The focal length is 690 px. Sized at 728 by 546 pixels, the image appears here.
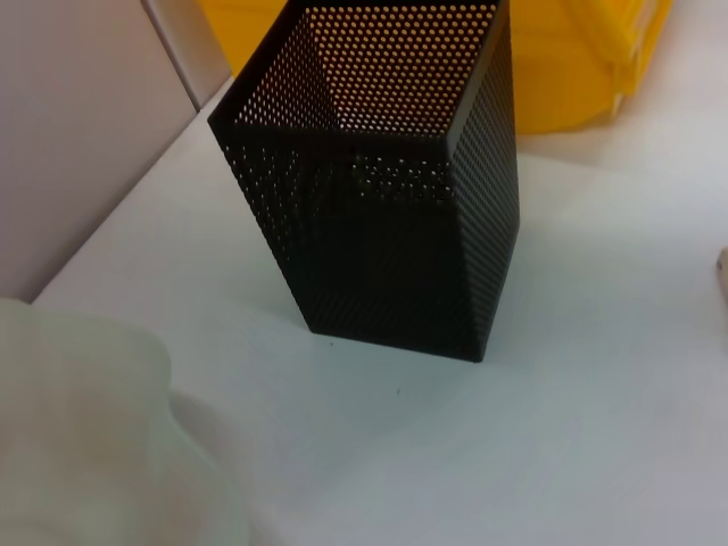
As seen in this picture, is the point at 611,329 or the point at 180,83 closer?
the point at 611,329

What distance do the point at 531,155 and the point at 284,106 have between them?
13.0 centimetres

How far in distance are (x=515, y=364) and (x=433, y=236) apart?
7.3cm

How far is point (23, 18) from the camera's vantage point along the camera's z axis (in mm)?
288

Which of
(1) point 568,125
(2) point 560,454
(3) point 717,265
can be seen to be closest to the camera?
(2) point 560,454

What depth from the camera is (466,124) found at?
18.6 centimetres

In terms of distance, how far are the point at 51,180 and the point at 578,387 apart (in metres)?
0.244

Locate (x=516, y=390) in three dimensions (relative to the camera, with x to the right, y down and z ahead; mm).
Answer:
(56, 40, 244)

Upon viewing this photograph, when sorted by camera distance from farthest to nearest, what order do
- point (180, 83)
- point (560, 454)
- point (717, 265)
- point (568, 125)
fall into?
point (180, 83)
point (568, 125)
point (717, 265)
point (560, 454)

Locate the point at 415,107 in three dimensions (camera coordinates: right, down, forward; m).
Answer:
(0.022, -0.063, 0.257)

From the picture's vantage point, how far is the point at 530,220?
0.290 m

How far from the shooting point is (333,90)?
26.1 cm

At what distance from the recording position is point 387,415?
24.9cm

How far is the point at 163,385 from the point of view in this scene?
21.2 centimetres

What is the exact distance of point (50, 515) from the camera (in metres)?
0.253

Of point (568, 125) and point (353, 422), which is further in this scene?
point (568, 125)

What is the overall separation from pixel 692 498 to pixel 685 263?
9.0 cm

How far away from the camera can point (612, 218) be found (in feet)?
0.920

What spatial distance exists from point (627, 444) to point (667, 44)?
21.0 centimetres

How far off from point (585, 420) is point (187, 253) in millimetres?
188

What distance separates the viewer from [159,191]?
1.157ft

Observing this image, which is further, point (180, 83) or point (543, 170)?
point (180, 83)

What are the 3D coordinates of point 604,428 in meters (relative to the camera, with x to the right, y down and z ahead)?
(0.081, 0.050, 0.229)
